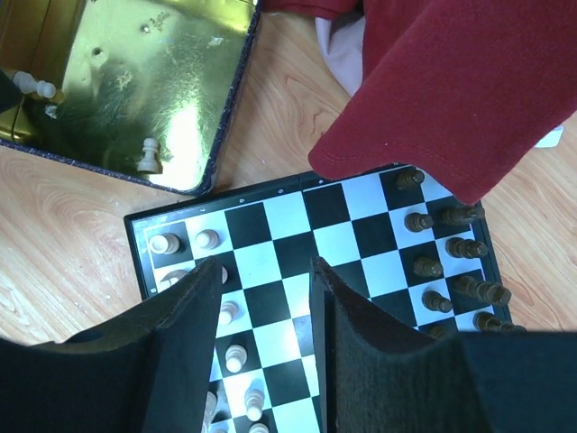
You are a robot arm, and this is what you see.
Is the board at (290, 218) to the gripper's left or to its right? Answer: right
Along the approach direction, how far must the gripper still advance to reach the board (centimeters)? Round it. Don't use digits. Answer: twelve centimetres
